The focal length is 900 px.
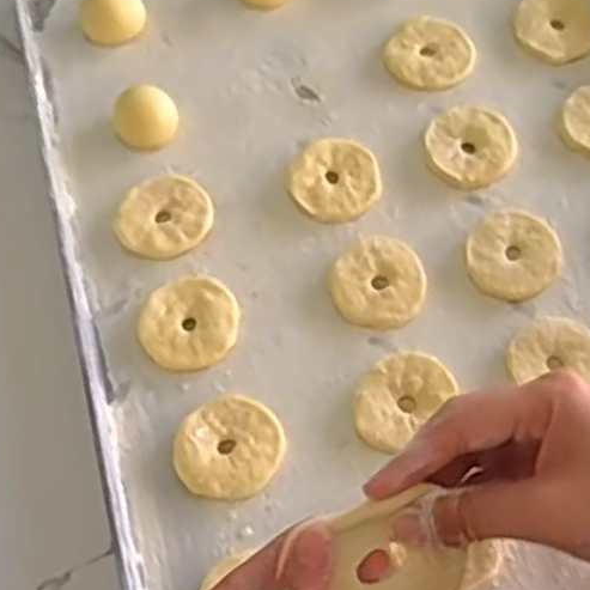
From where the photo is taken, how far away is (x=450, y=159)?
0.589 m

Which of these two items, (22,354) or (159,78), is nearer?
(22,354)

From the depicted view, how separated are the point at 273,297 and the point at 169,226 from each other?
3.16 inches

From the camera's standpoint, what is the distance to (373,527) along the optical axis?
34.4 centimetres

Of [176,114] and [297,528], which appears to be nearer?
[297,528]

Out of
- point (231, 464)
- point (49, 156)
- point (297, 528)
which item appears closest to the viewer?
point (297, 528)

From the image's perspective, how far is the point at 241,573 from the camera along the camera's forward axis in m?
0.348

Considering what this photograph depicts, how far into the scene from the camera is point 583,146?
58.4 centimetres

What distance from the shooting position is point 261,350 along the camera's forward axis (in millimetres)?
544

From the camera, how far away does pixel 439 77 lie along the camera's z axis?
62.5 cm

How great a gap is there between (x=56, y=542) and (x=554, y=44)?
456mm

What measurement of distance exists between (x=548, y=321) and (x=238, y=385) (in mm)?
188

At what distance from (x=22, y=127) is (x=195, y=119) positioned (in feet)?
0.366

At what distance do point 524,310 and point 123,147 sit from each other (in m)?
0.283

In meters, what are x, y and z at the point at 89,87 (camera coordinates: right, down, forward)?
(-0.139, -0.140, 0.646)

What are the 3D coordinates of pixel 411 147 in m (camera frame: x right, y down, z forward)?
(0.078, -0.097, 0.598)

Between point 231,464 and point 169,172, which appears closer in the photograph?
point 231,464

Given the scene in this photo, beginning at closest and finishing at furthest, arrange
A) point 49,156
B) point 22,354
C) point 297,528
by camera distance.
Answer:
point 297,528
point 22,354
point 49,156

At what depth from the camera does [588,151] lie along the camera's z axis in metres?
0.583

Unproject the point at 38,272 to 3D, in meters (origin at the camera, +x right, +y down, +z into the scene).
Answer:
(-0.155, -0.013, 0.575)

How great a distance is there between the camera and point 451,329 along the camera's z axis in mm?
537

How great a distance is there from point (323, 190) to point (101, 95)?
0.174m

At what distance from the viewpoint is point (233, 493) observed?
0.502m
